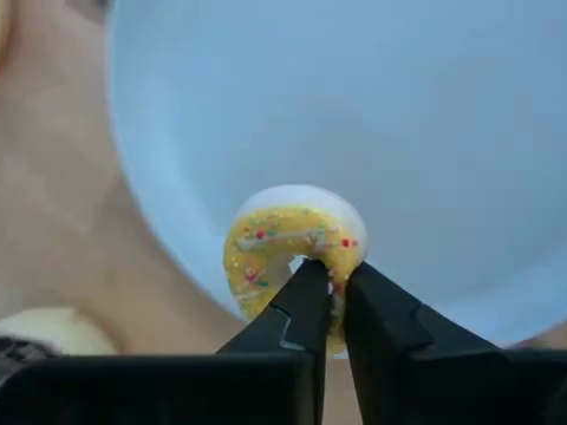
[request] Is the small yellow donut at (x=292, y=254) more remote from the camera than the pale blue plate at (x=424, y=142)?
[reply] Nope.
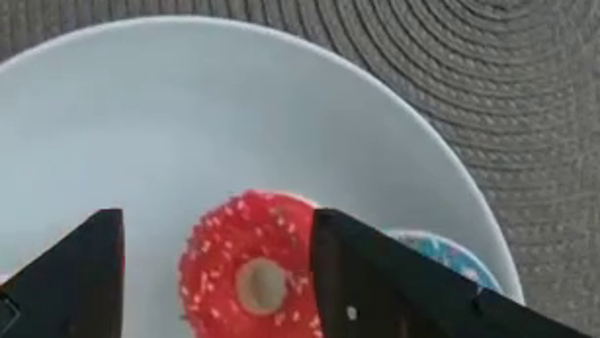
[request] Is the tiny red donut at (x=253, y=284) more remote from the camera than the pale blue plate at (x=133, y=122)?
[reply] Nope.
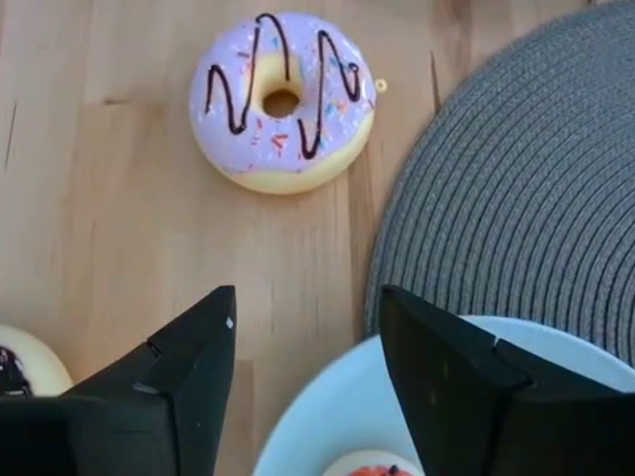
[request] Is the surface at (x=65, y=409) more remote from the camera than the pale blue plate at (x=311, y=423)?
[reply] Nope.
